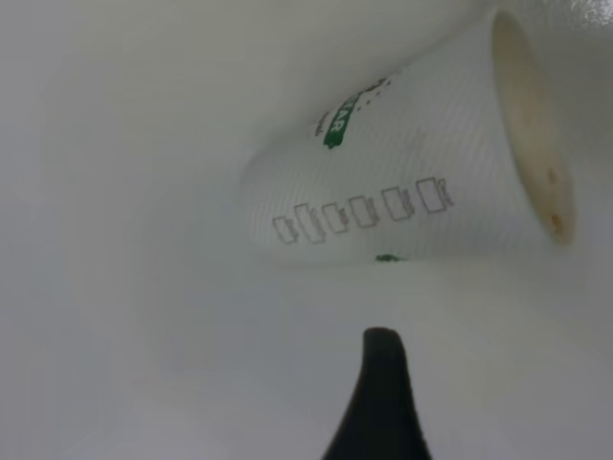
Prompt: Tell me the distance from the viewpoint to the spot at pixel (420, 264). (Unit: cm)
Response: 31.9 cm.

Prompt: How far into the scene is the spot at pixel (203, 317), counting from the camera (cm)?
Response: 38.2 cm.

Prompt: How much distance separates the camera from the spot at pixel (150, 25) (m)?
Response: 0.341 m.

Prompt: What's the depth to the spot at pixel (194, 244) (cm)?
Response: 36.9 cm.

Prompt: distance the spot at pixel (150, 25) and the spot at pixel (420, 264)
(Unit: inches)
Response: 8.1 in.

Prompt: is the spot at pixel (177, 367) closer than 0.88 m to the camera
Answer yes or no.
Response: Yes.

